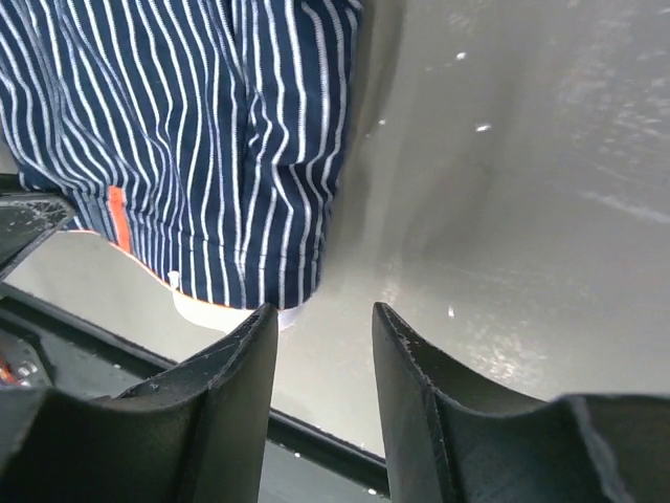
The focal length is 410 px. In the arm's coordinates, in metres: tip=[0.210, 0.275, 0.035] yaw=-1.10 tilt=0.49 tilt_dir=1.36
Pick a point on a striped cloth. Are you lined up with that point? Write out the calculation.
Striped cloth: at (186, 121)
Going straight down, the gripper lands at: (349, 273)
Error right in the picture: about -0.052 m
Error up in the picture: about 0.060 m
Picture right, in the arm's axes = (cos(yaw), sin(yaw)) = (cos(-1.10), sin(-1.10)) = (0.454, -0.891)
Picture up, in the arm's axes = (-sin(yaw), cos(yaw)) = (0.891, 0.454)
Move = error right * picture right + error up * picture up = -0.052 * (0.454, -0.891) + 0.060 * (0.891, 0.454) = (0.030, 0.074) m
Target = tip + move = (0.210, 0.275) + (0.030, 0.074) = (0.240, 0.349) m
Distance to move = sqrt(0.030^2 + 0.074^2) = 0.080 m
Lined up (within 0.02 m)? 0.080 >= 0.02, so no
